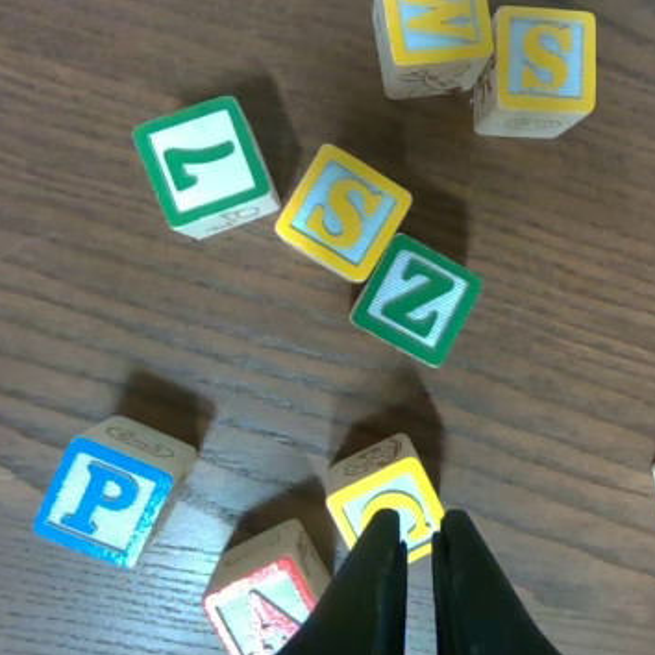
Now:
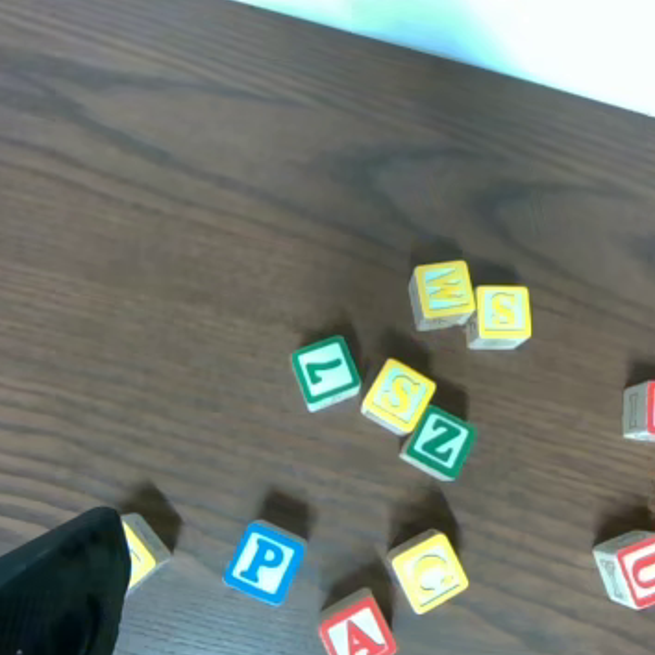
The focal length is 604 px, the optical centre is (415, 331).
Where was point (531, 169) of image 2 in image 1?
out of view
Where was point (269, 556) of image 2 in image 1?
[111, 490]
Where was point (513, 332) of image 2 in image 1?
[560, 100]
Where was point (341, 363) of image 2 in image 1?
[233, 151]
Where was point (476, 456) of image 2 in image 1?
[480, 318]
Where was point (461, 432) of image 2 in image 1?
[454, 283]
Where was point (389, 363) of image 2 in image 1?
[324, 155]
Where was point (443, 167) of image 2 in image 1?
out of view
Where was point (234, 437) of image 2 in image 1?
[63, 279]
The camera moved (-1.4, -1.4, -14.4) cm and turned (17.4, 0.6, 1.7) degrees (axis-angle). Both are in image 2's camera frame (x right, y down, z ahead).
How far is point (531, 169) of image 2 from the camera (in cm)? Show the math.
Same point in image 1: out of view, so can't triangulate
Depth by eye ≈ 39.6 cm
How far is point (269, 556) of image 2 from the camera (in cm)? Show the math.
Same point in image 1: (111, 490)
Lens distortion: small
With the camera's turn undone = (111, 490) rotated by (-17.4, -0.6, -1.7) degrees = (67, 724)
Parallax in x = 67 − 269 = -202 px
Pixels from centre = 67 − 415 = -348 px
Depth = (focal length × move right − pixels from centre × move ahead) / parallax = (604 × (-1.4) − (-348) × (-14.4)) / (-202) = (-845.6 − 5011.2) / (-202) = -5856.8 / (-202) = 29.0 cm
